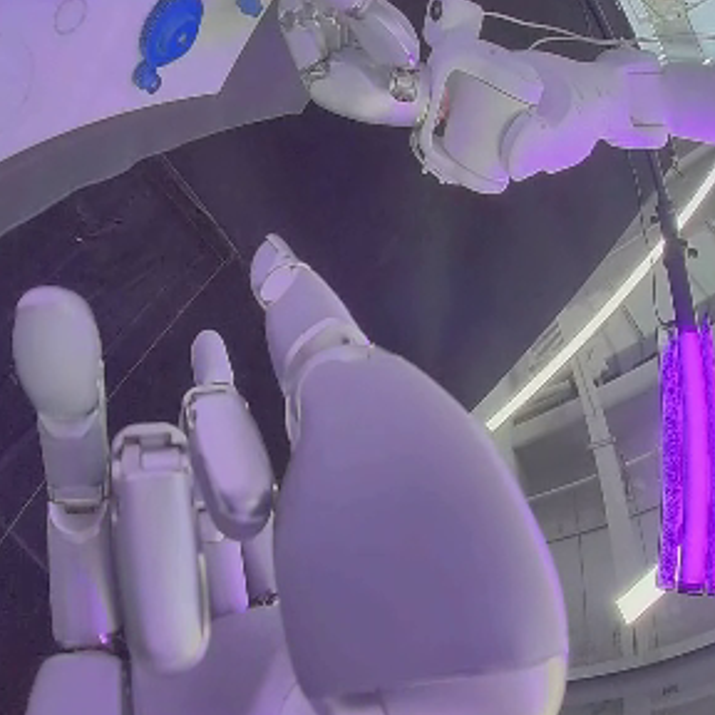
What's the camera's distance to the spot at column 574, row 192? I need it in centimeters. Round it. 110
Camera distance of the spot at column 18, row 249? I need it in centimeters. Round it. 46
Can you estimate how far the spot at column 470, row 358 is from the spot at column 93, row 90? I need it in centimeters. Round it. 124
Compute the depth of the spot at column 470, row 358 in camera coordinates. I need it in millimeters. 1236
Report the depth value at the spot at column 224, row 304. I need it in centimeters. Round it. 89
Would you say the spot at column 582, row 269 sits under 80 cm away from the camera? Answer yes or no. No.
